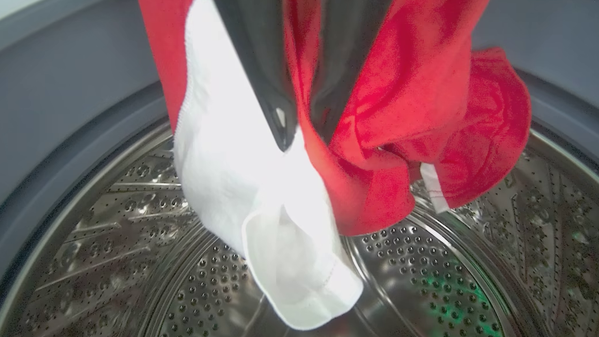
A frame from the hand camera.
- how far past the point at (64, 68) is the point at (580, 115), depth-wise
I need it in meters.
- 0.042 m
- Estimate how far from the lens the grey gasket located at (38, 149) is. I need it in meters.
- 0.113 m
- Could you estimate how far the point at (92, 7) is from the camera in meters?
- 0.117 m
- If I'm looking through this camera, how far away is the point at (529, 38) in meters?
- 0.157 m
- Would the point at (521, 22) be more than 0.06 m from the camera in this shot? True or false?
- true
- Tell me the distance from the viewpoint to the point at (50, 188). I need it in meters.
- 0.120 m
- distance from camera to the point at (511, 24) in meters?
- 0.158 m
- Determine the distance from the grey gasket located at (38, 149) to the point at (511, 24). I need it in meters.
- 0.241 m
